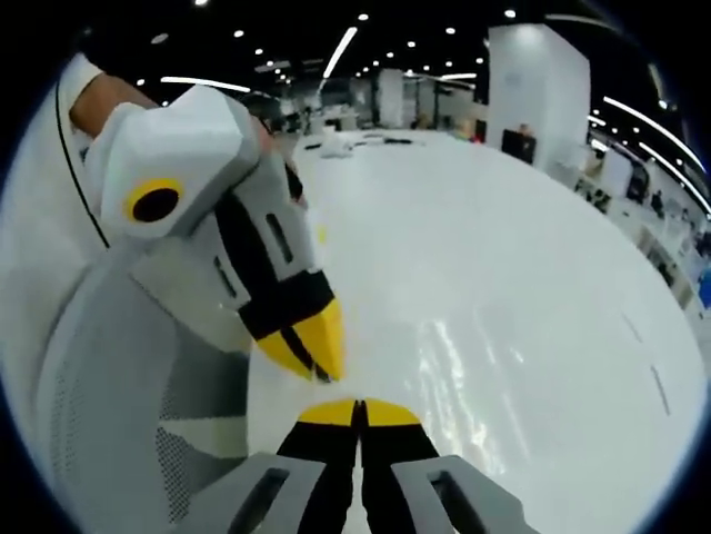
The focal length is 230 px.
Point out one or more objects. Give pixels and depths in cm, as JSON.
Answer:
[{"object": "glossy white table", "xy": [511, 289], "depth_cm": 25.4}]

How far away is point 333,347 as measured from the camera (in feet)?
0.446

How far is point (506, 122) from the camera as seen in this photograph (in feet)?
5.844

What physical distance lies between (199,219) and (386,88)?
5.017m

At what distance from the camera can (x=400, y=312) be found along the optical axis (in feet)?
0.795

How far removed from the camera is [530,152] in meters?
1.571

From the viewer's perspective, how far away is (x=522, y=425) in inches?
5.41

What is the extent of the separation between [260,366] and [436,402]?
0.529 feet

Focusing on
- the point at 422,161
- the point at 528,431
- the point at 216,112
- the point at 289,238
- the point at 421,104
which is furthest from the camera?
the point at 421,104

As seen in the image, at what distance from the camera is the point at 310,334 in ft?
0.437

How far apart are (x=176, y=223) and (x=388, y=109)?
16.479ft

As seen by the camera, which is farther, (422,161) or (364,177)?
(422,161)

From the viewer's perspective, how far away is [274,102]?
11.144ft

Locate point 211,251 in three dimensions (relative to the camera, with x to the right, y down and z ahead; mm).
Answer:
(-85, -18, 119)

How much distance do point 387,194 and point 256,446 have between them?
47.9 cm

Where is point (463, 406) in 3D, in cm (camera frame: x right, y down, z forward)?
(9.0, 10.4, 16.3)

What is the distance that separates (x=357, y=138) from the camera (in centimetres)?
103.4

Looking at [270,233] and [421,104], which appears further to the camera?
[421,104]
